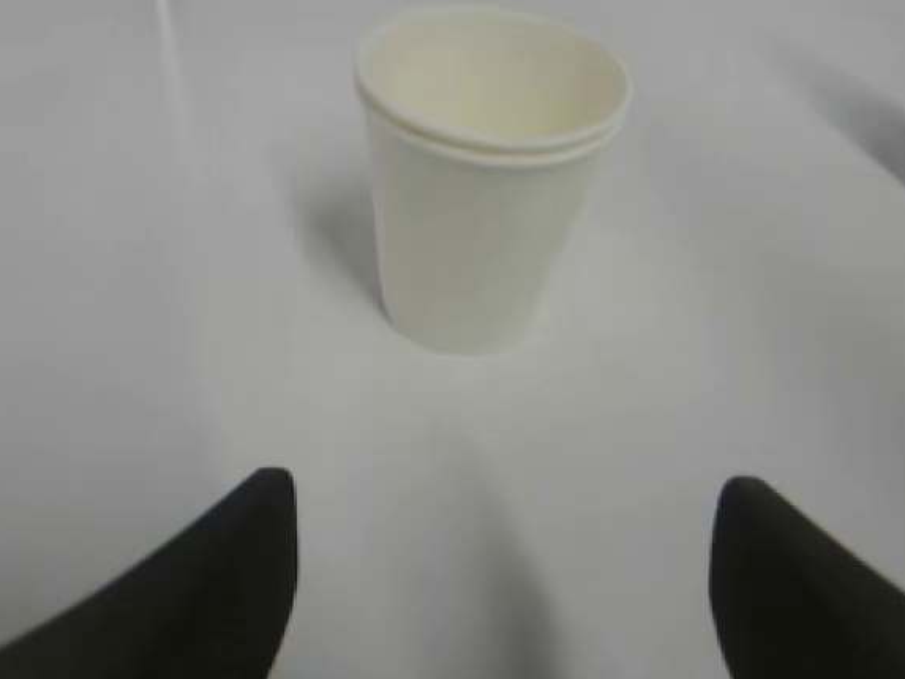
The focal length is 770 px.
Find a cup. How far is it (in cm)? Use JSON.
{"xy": [496, 106], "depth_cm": 23.1}
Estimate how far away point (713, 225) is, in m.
0.31
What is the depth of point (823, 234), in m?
0.32
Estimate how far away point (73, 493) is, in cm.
18.8
